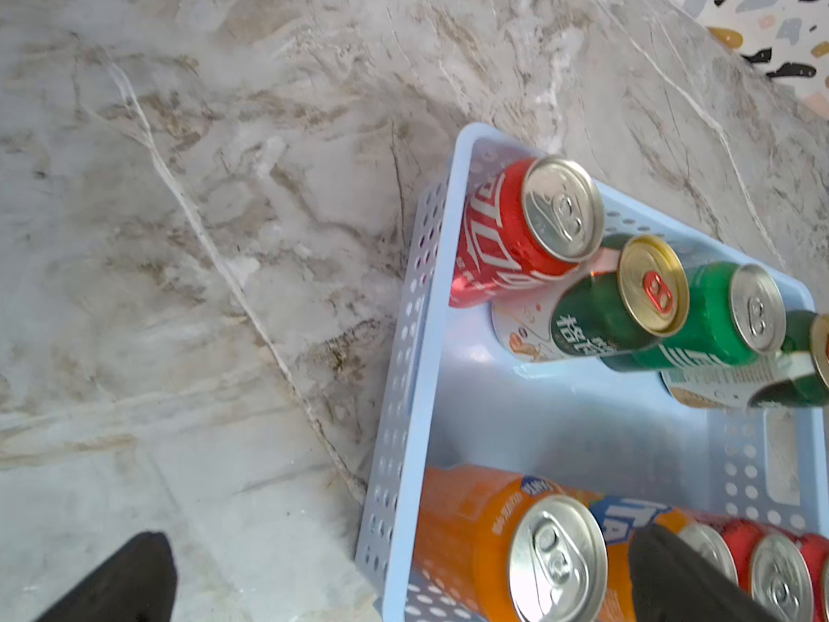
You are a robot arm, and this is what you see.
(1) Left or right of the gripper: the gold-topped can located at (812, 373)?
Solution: right
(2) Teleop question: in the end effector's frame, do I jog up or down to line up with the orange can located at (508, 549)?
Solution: down
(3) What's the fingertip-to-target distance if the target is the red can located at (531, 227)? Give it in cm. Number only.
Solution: 16.9
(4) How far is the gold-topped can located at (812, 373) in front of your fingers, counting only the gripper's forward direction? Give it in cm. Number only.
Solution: 18.8
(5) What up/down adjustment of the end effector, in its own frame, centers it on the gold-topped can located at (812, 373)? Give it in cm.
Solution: down by 9.9
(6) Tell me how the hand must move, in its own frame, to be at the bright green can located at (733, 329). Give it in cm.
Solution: right by 20.0 / down by 6.3 / forward by 17.9
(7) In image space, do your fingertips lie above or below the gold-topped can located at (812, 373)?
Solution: Below.
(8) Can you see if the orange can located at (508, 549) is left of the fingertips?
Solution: No.
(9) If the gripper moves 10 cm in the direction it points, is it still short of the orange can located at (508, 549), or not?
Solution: No.
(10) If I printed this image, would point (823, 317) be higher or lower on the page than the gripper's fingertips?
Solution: Higher.
